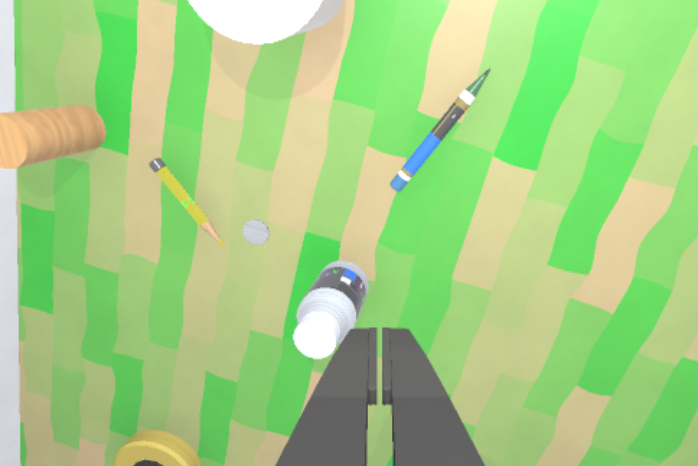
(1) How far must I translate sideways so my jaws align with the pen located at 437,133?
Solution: Approximately 43 mm right.
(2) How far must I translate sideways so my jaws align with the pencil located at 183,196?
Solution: Approximately 161 mm left.
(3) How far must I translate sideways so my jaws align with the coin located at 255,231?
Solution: Approximately 104 mm left.
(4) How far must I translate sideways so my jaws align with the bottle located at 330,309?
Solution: Approximately 34 mm left.
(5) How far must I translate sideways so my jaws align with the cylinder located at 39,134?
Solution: Approximately 237 mm left.
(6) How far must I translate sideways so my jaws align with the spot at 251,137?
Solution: Approximately 101 mm left.
